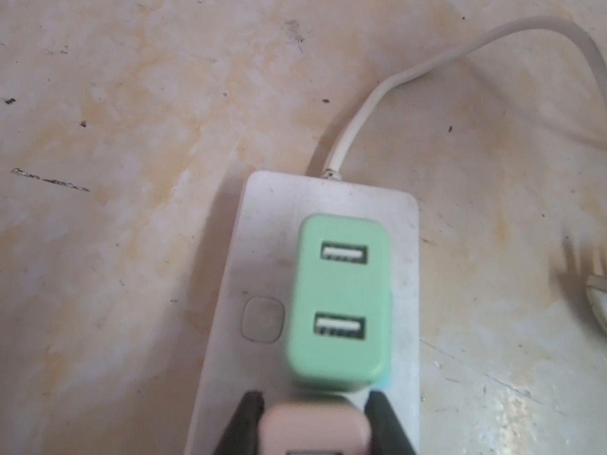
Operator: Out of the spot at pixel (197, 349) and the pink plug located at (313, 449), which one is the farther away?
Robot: the spot at pixel (197, 349)
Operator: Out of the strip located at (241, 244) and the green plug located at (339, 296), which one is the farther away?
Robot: the strip
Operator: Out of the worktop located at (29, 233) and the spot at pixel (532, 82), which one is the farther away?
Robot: the spot at pixel (532, 82)
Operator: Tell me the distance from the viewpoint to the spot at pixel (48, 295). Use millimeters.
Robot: 159 millimeters
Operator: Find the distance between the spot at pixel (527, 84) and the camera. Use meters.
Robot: 0.216 meters
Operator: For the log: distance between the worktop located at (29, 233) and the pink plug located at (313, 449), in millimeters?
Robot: 169 millimeters
